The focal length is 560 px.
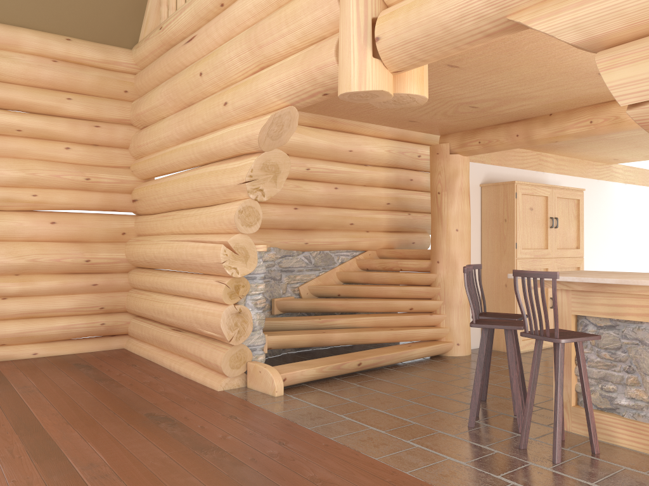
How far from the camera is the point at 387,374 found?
655 centimetres

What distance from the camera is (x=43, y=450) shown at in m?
4.09

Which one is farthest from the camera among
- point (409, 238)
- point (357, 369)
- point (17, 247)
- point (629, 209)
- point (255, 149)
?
point (629, 209)

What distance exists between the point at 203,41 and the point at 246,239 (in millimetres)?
2353

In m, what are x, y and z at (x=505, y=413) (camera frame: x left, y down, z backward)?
(-1.61, 1.52, -5.01)

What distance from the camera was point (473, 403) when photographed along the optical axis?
4638 millimetres

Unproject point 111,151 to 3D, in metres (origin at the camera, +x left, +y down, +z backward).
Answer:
(3.07, -1.32, -8.10)

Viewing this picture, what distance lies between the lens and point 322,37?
15.2 feet

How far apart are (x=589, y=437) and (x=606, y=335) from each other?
2.59 ft

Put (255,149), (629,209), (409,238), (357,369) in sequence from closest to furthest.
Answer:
1. (255,149)
2. (357,369)
3. (409,238)
4. (629,209)

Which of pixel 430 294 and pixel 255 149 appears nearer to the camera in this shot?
pixel 255 149

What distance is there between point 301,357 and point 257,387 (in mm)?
1805

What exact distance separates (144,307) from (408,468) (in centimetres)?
491

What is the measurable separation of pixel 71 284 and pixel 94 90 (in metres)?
2.74

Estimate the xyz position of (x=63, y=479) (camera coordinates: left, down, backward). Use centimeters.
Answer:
(167, 151, -358)

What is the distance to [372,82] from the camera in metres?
3.96

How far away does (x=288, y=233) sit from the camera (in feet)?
25.5

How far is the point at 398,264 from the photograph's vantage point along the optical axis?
815cm

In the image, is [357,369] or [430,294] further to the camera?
[430,294]

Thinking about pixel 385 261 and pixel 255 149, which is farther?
pixel 385 261

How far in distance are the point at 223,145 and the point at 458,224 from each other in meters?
3.53

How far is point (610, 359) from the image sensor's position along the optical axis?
4.32 metres

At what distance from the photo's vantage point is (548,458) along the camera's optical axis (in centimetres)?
395
